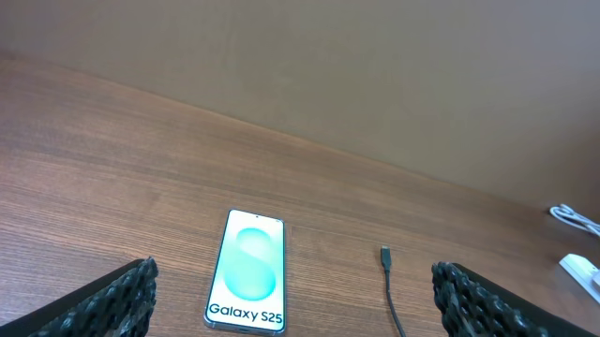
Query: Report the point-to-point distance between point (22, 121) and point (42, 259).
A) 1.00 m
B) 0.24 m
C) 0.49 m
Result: B
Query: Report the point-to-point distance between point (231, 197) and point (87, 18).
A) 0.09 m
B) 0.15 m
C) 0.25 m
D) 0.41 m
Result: D
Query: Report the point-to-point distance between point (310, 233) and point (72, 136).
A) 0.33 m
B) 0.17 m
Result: A
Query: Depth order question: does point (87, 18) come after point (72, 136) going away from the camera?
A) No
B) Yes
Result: B
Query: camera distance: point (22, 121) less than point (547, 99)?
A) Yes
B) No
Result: A
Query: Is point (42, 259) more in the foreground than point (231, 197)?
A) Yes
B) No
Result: A
